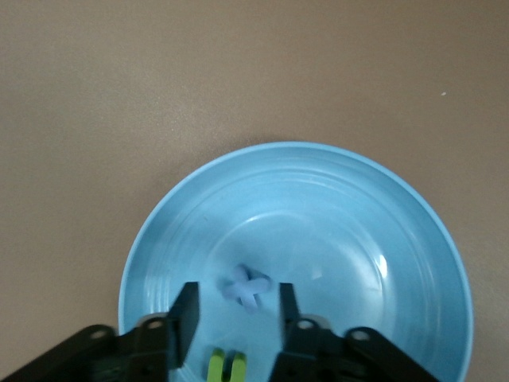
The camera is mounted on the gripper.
**In the image from the wrist camera, what shift lines the gripper up on the yellow-green letter located at (x=215, y=369)?
Options: 2 cm left; 5 cm up | 2 cm left; 5 cm down**
2 cm left; 5 cm down

**What distance separates the yellow-green letter located at (x=215, y=369) from the camera?
Options: 19 cm | 37 cm**
19 cm

